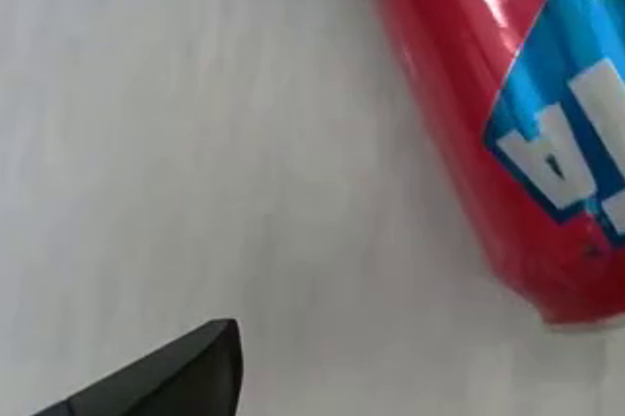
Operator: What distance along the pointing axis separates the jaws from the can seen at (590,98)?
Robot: Still 1.7 centimeters.
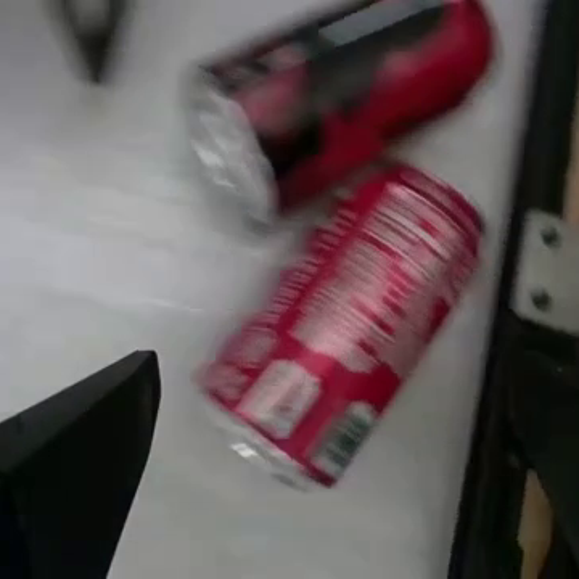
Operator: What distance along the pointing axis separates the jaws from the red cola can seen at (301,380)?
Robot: Still 5.8 centimeters.
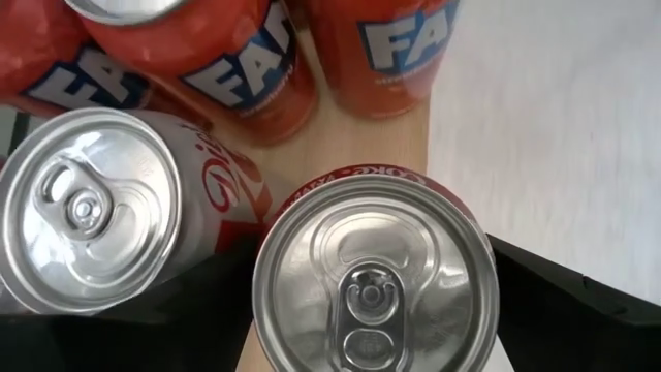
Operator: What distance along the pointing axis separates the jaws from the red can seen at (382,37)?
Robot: Still 3.0 centimeters.
